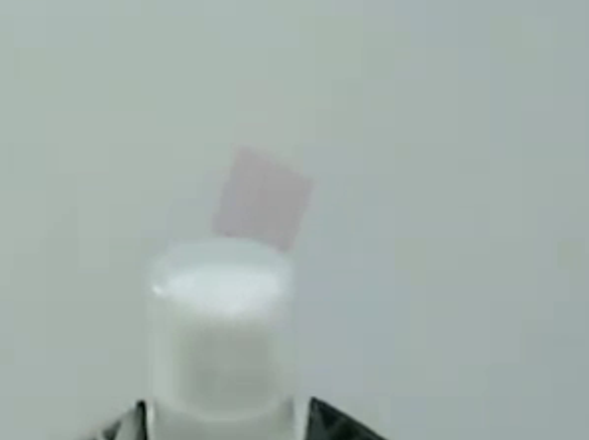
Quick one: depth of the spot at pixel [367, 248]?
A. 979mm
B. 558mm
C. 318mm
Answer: B
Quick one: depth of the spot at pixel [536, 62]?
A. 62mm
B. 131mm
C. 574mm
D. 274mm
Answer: C
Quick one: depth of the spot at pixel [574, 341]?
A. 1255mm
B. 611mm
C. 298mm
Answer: B
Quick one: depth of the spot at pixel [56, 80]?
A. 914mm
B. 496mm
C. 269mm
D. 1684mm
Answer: B
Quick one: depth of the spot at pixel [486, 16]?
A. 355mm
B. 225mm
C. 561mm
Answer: C
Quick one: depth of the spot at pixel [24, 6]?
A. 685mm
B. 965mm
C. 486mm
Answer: C
